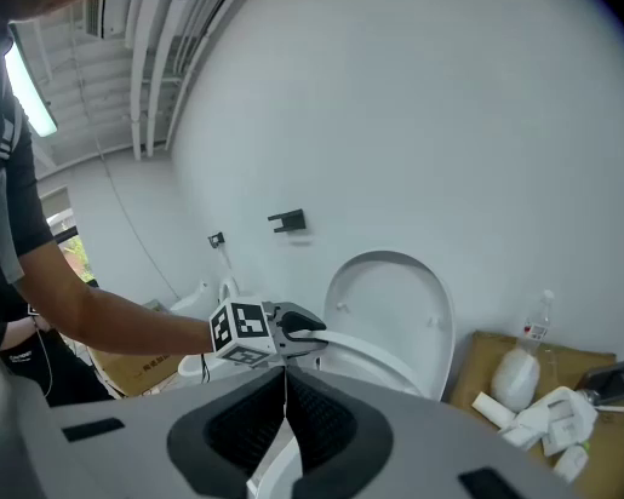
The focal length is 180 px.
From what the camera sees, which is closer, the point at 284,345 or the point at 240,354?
the point at 240,354

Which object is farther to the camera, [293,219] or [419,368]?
[293,219]

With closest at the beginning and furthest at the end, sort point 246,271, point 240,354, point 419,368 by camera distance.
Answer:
point 240,354 → point 419,368 → point 246,271

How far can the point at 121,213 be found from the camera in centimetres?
164.6

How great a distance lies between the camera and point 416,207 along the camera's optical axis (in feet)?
1.776

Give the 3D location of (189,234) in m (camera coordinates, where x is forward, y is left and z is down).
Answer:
(2.246, 1.694, -0.255)

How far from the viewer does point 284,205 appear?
94.1 centimetres

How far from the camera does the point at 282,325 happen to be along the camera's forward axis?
29.3 centimetres

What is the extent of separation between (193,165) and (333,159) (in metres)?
1.666

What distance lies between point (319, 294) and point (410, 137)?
0.798 metres

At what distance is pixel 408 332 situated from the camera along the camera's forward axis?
41.9 centimetres

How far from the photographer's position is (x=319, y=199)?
0.781 m

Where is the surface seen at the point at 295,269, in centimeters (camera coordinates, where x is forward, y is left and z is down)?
(105.2, 9.7, 11.5)

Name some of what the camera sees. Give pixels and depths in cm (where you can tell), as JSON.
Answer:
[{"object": "seat", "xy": [375, 357]}, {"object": "lid", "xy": [393, 308], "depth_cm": 44.2}]

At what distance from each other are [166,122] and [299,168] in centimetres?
251.4

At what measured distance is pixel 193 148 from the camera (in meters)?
1.497

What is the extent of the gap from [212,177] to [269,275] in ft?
3.187

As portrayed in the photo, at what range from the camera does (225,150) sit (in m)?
1.138
